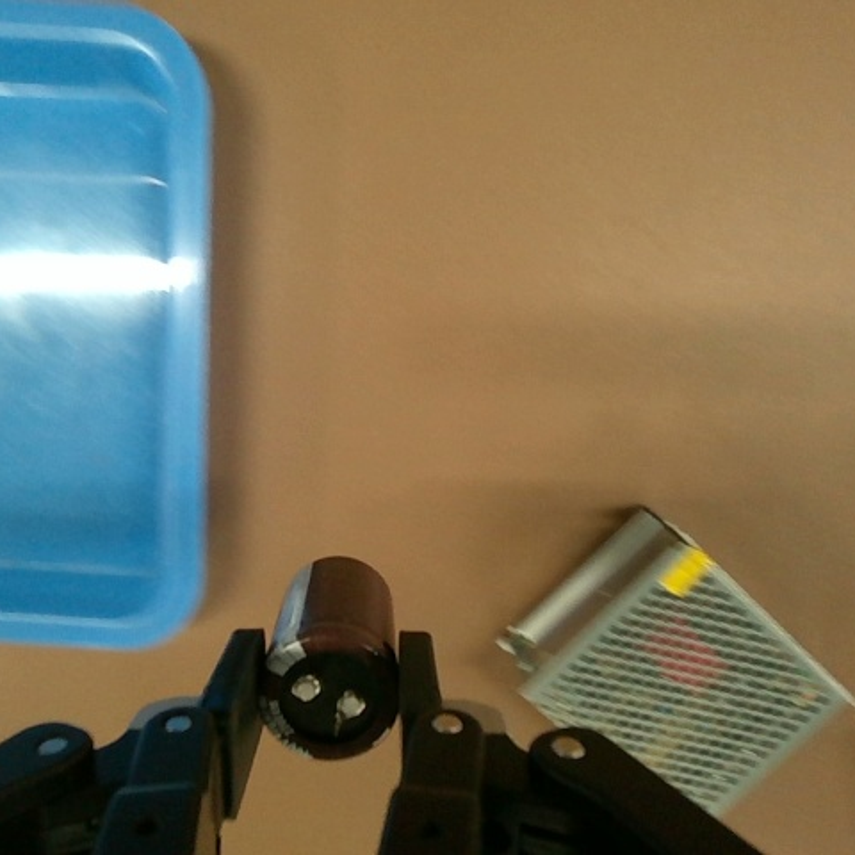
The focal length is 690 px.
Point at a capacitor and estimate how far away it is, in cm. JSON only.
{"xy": [328, 686], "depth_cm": 14.6}
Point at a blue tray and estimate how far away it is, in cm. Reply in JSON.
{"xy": [4, 155], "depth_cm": 29.4}
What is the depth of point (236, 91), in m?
0.288
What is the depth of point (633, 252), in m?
0.298
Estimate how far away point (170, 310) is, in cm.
28.1
